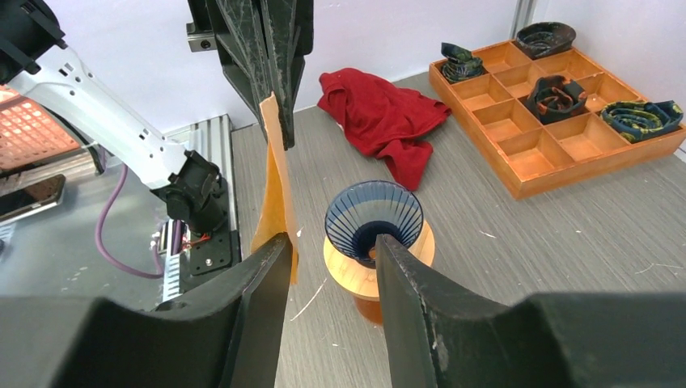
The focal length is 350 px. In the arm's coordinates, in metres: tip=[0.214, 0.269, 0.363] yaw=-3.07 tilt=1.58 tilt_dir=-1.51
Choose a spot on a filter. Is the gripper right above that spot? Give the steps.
Filter: pixel (374, 209)
Where the gripper would land: below the image
Gap right in the image ≈ 0.018 m
Gap up in the image ≈ 0.157 m
Image right, in the arm's axes = (cos(yaw), sin(yaw)) = (cos(-3.07), sin(-3.07)) = (-0.997, -0.072)
Image up, in the arm's axes = (-sin(yaw), cos(yaw)) = (0.072, -0.997)
Move = gap right * image right + gap up * image up = 0.018 * (-0.997, -0.072) + 0.157 * (0.072, -0.997) = (-0.007, -0.158) m
Target = tip + move = (0.214, 0.269) + (-0.007, -0.158) = (0.207, 0.111) m
Length of the move = sqrt((-0.007)^2 + (-0.158)^2) = 0.158 m
Lined up (within 0.02 m)? 0.158 >= 0.02, so no
